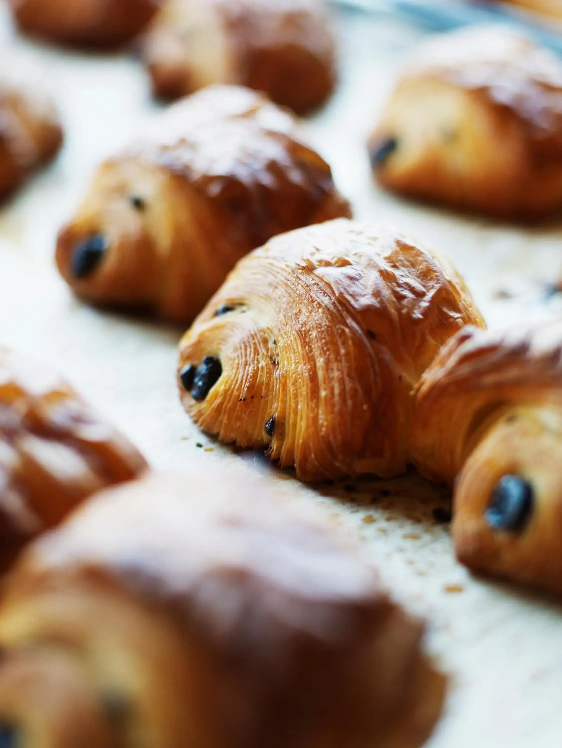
Depth estimate for the chocolate croissant at (322, 348), please.
(a) 39 cm
(b) 84 cm
a
distance camera the spot at pixel (20, 319)
(a) 25 cm
(b) 184 cm
(c) 48 cm
(d) 94 cm
c
Pick the farther one: the spot at pixel (75, 349) or the spot at pixel (445, 286).
(a) the spot at pixel (445, 286)
(b) the spot at pixel (75, 349)
b
How far does the spot at pixel (476, 342) lie from the point of view of this shot?
(a) 36 cm
(b) 70 cm
a
Please estimate how far the spot at pixel (75, 349) lies from the chocolate croissant at (322, 348).
(a) 11 cm
(b) 55 cm
(c) 25 cm
(d) 5 cm
a
